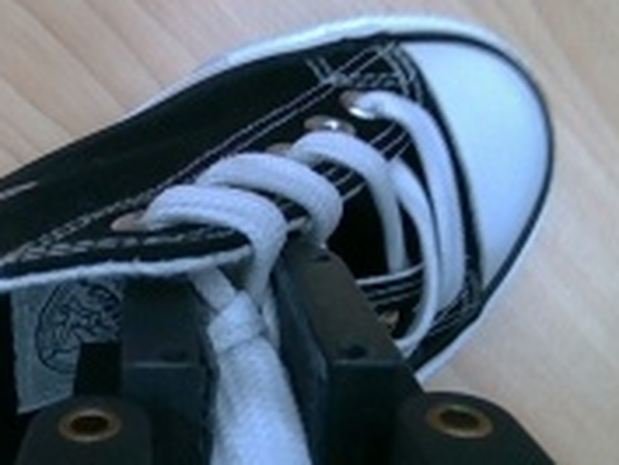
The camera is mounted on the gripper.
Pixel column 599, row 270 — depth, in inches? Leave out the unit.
9.4

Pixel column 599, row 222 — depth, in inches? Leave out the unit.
9.5

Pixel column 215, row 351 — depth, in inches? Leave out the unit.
3.7

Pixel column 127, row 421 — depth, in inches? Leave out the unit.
2.8

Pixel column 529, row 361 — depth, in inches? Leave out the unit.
9.1

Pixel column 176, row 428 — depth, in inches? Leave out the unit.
3.1

